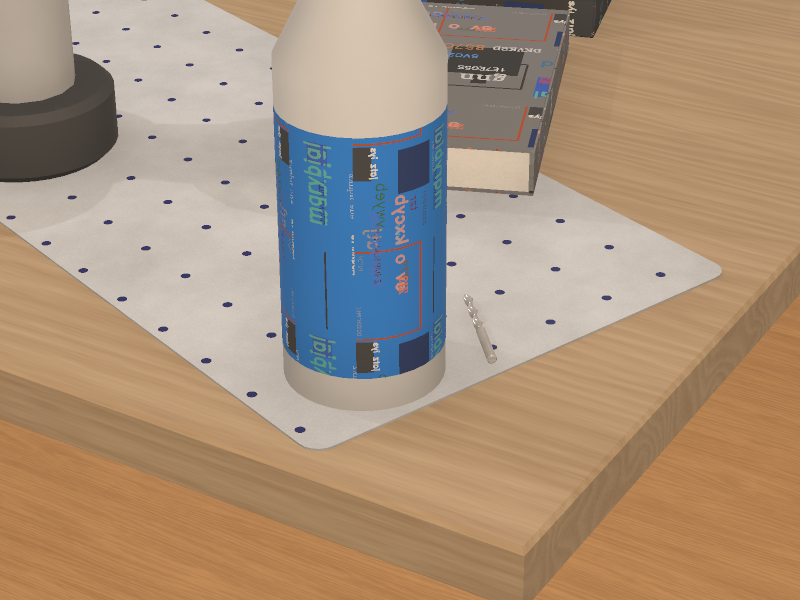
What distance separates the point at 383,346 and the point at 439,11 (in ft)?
1.192

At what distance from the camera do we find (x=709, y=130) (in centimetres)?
101.3

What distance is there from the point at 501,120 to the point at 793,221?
0.148 m

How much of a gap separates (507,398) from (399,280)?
0.238 feet

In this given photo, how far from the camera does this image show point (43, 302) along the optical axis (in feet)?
2.837

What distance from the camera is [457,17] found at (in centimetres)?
108.3

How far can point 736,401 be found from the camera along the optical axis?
2341 millimetres

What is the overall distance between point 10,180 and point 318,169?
0.273m

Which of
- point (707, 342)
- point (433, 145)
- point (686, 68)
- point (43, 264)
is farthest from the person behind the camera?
point (686, 68)

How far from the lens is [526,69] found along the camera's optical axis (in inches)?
40.19

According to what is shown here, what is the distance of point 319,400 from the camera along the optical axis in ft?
2.593

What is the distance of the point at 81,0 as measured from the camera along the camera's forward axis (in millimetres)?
1170

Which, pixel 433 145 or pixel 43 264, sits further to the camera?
pixel 43 264

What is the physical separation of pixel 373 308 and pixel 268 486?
3.12 inches

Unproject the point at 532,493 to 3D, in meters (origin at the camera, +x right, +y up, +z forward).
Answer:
(0.049, -0.072, 0.740)

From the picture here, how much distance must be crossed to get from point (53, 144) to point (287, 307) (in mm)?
223

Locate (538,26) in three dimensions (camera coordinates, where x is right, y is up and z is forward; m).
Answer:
(0.074, 0.147, 1.071)

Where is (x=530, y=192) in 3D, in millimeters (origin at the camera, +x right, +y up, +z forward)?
(62, 51, 948)

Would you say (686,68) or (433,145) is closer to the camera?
(433,145)

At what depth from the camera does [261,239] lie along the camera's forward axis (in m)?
0.912

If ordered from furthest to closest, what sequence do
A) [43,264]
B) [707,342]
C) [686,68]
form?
[686,68] → [43,264] → [707,342]

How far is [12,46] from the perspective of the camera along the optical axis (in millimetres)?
944

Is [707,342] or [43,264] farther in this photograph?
[43,264]
